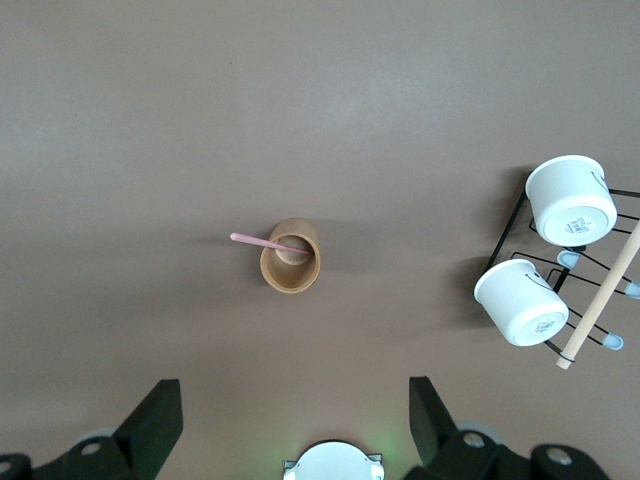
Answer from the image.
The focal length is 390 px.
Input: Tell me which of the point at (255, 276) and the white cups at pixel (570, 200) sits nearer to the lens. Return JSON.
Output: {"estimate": "white cups at pixel (570, 200)"}
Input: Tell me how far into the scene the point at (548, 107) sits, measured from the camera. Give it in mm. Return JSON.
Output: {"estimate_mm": 582}
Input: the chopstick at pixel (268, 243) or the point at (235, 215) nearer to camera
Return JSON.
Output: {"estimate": "chopstick at pixel (268, 243)"}
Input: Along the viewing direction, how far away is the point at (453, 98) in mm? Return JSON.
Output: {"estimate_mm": 578}
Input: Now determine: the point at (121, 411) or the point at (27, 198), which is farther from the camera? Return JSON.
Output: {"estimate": "point at (121, 411)"}
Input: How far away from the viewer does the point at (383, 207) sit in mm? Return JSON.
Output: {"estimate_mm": 615}
